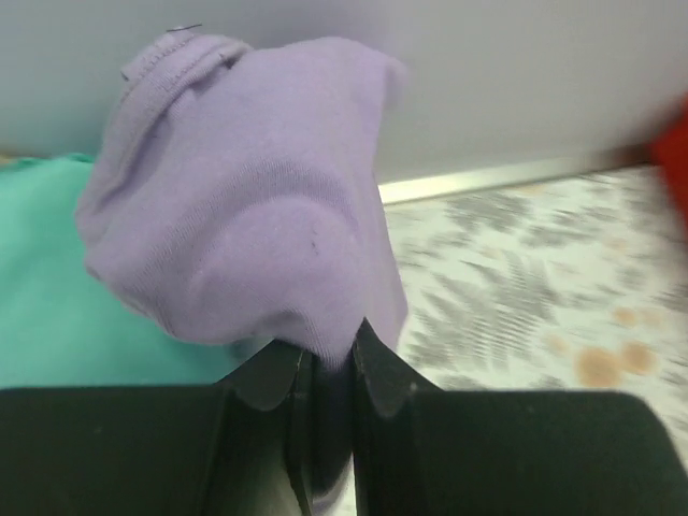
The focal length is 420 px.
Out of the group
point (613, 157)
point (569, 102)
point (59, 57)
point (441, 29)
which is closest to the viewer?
point (59, 57)

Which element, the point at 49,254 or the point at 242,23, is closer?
the point at 242,23

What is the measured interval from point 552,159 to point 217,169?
1.299 feet

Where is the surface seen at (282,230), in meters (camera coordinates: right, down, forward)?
(-0.014, -0.008, 0.110)

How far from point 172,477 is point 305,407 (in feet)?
0.17

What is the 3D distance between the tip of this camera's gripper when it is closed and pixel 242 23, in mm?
125

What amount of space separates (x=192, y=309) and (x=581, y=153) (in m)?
0.43

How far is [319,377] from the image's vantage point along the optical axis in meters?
0.10

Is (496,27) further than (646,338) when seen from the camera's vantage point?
No

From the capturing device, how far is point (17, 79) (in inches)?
7.08

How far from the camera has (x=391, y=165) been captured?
347 millimetres

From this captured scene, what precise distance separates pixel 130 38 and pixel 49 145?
9.9cm

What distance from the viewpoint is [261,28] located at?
0.18m

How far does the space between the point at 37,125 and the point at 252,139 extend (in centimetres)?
16.1

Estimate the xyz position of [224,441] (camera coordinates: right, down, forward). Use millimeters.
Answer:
(-10, 16, 37)

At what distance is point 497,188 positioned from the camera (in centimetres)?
40.7

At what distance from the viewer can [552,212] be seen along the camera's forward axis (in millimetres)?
405

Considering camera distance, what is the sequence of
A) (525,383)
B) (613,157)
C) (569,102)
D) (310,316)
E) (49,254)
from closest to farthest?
(310,316), (49,254), (569,102), (525,383), (613,157)

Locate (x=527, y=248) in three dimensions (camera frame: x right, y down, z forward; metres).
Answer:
(0.180, -0.012, 0.394)

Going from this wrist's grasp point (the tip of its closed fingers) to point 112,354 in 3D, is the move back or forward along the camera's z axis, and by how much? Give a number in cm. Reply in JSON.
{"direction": "forward", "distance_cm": 9.9}

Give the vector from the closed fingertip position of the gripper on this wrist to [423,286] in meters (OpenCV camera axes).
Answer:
(0.079, 0.004, 0.227)

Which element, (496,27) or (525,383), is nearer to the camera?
(496,27)

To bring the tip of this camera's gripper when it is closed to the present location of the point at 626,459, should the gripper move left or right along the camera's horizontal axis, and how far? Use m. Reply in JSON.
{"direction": "right", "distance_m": 0.023}

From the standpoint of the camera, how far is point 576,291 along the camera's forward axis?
1.269 ft

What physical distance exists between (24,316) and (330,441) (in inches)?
8.62

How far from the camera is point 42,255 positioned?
236 millimetres

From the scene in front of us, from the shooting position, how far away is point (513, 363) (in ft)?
1.20
